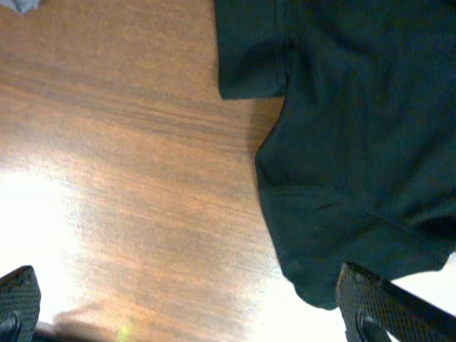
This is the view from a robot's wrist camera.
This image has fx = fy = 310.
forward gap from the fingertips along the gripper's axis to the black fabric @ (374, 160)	21.6 centimeters
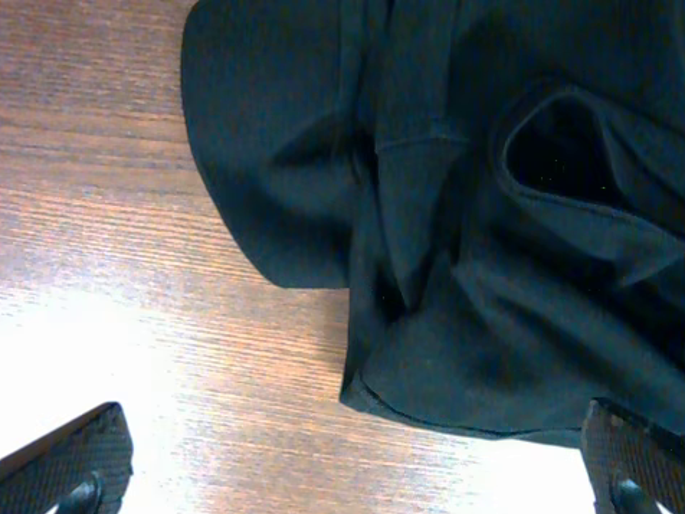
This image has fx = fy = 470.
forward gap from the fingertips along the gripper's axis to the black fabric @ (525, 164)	7.7 centimeters
